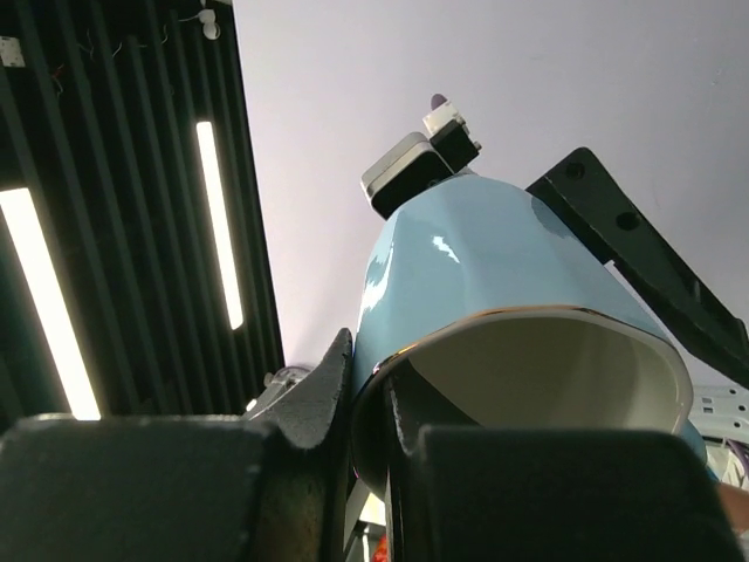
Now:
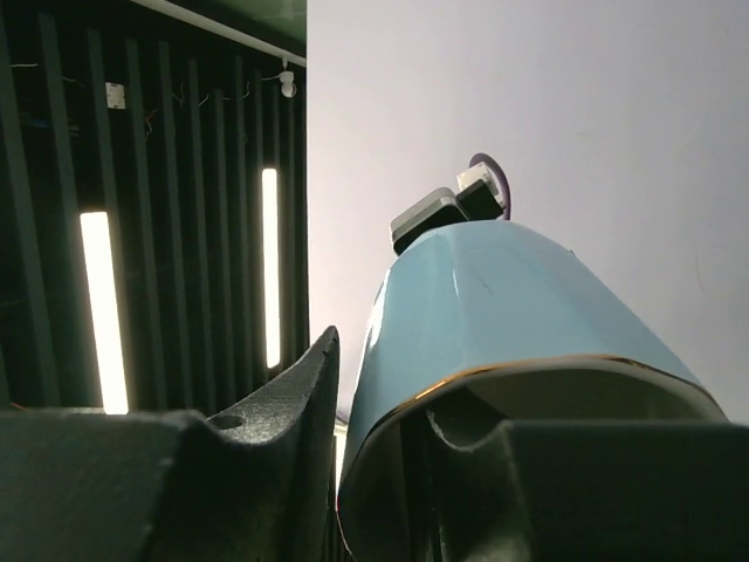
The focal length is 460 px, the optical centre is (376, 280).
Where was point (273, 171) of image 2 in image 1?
[208, 124]
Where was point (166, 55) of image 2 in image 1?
out of view
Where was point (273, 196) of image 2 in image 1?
[211, 151]
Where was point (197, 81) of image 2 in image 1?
[105, 27]
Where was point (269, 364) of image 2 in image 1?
[233, 326]
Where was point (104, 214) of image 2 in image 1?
[26, 190]
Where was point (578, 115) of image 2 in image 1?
[530, 38]
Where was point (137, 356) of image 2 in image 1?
[93, 336]
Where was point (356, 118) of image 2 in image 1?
[294, 60]
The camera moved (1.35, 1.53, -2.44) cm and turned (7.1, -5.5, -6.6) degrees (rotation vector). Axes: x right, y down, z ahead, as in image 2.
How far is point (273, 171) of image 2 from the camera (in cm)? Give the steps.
Same point in image 1: (208, 124)
Lens distortion: small
Corrected for the turn = (208, 124) rotated by (-7.1, 5.5, 6.6) degrees = (276, 174)
Disparity in x = 276 - 273 = 3 px, too small to triangulate
Depth by eye ~ 250.9 cm
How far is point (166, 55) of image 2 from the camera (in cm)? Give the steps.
Same point in image 1: out of view, so can't triangulate
Depth by eye ~ 181.0 cm
